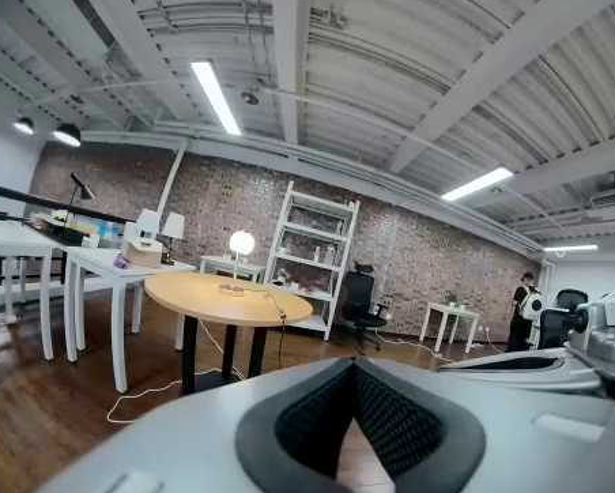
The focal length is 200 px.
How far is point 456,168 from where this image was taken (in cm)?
257.9

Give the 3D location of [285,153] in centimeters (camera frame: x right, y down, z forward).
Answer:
(-38.7, -146.7, 315.0)

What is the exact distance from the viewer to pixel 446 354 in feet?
8.342

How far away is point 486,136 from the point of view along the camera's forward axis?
174.0 centimetres

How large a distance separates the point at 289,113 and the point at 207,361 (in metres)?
2.696

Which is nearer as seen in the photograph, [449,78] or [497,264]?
[449,78]

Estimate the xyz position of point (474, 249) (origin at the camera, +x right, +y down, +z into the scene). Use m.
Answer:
(3.411, 0.042, 3.360)

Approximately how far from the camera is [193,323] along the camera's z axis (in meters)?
1.081

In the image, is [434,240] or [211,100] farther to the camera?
[434,240]

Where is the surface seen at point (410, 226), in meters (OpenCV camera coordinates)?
(1.831, -0.375, 3.371)

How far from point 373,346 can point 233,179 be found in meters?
3.462

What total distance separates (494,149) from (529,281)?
2.027 meters

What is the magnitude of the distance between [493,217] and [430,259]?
6.788ft

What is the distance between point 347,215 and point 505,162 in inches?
97.67

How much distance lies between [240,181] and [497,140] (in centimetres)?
380.7

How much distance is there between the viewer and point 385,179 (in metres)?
3.028

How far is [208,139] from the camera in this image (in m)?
3.433

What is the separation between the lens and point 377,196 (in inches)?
132.94

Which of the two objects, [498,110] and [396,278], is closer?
[498,110]

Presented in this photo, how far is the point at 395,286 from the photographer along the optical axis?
3297 mm

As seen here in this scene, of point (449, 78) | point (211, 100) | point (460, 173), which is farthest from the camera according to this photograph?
point (460, 173)

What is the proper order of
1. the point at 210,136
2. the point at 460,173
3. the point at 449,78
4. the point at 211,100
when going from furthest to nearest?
the point at 210,136 → the point at 460,173 → the point at 211,100 → the point at 449,78

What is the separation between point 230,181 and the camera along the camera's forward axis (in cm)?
340.5
